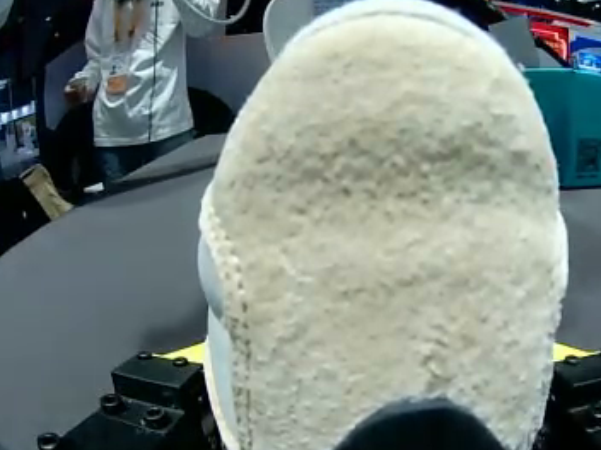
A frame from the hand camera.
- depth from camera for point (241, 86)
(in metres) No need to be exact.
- 2.44 m.
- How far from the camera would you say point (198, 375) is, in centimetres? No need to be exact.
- 8 cm.
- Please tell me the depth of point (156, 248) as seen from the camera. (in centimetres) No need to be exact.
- 29 cm.
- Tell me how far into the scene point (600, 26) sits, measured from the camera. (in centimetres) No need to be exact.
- 416 cm.
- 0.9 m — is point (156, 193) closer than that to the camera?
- Yes.
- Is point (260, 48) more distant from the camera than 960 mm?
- Yes.
